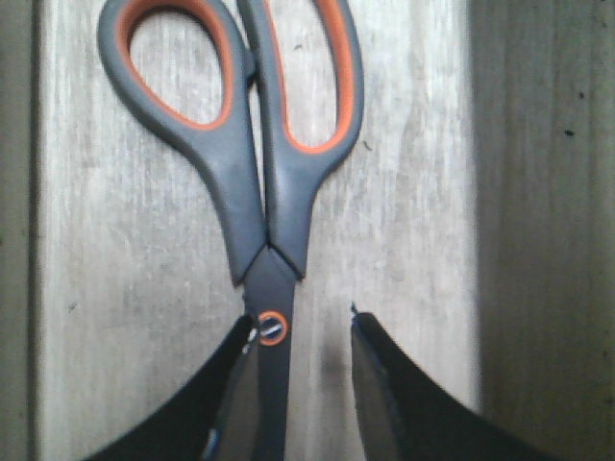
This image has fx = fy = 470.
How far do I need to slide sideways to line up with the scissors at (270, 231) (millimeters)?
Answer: 13 mm left
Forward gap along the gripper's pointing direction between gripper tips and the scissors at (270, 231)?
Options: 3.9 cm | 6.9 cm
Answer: 3.9 cm
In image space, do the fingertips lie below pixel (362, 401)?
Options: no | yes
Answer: no
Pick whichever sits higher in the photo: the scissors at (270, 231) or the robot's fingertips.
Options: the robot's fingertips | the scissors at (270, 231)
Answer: the scissors at (270, 231)
